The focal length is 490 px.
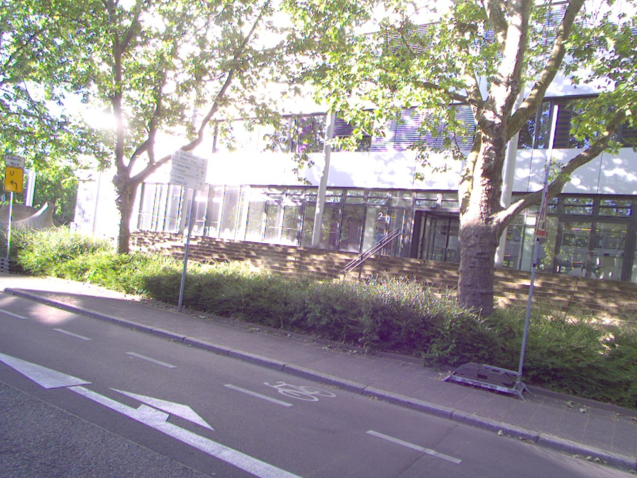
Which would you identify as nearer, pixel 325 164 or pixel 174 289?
pixel 174 289

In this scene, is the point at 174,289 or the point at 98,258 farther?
the point at 98,258

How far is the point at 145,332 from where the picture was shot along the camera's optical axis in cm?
915

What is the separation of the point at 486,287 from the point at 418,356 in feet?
5.51

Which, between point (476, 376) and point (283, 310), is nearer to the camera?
point (476, 376)

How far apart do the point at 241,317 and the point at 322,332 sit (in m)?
2.03

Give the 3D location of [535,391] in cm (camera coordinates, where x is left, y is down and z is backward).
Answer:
(-329, 222, -722)

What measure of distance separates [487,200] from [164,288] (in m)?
7.88

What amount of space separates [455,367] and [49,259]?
12251mm

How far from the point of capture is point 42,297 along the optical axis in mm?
11377

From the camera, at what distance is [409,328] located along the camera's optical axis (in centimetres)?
844

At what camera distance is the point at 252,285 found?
37.3 feet

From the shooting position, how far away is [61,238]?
1569 cm

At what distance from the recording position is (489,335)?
7.77 metres

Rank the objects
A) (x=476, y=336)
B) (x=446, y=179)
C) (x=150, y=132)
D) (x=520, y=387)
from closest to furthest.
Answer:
(x=520, y=387)
(x=476, y=336)
(x=150, y=132)
(x=446, y=179)

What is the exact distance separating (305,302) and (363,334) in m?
1.47

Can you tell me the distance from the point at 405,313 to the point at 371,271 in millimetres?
8579

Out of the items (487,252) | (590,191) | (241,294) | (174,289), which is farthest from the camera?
(590,191)

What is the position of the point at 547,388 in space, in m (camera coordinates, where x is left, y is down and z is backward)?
(-3.52, 2.21, -7.33)

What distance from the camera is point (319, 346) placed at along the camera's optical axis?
9120mm

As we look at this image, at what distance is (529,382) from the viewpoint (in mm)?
7393

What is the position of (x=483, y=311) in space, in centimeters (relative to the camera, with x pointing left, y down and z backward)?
(-286, 122, -836)

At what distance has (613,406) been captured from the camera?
263 inches
